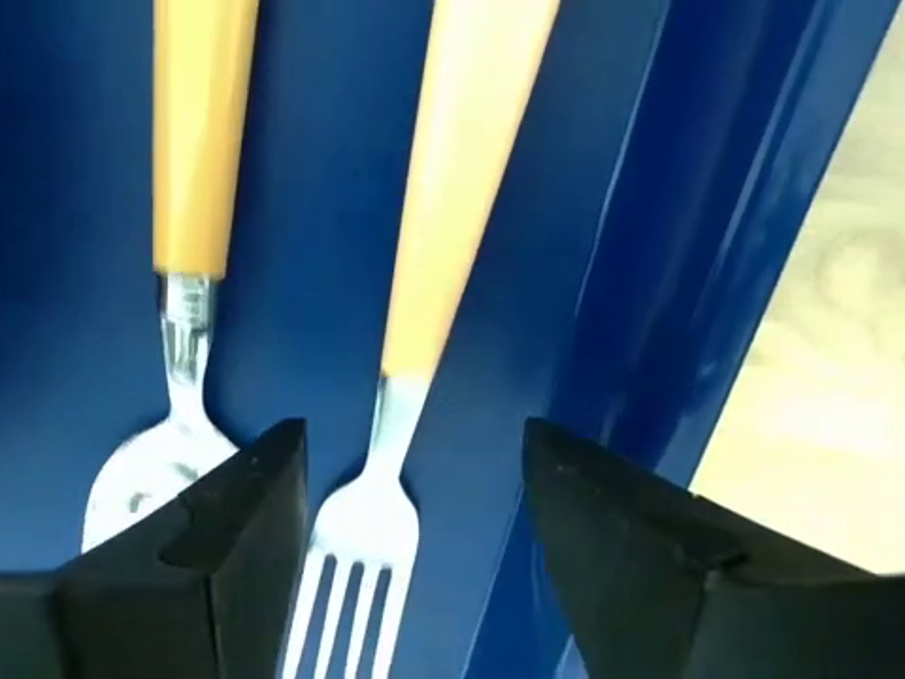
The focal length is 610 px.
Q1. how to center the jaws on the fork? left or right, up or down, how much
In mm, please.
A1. 9 mm to the right, 68 mm up

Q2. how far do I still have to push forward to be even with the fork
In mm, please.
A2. 13 mm

